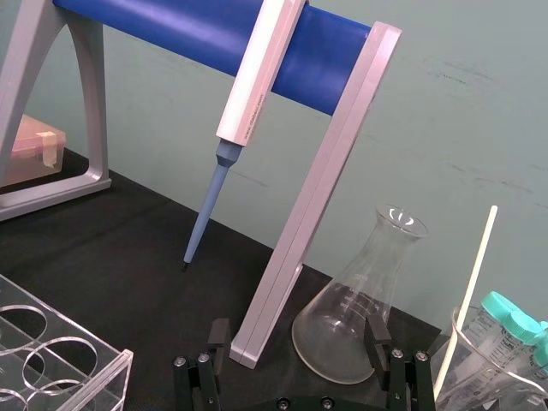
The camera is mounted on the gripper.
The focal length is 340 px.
distant one of point 54,211, point 248,318 = Point 54,211
point 353,212 camera distance = 0.695 m
camera-to-point 460,169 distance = 0.609 m
depth at point 199,334 = 0.292 m
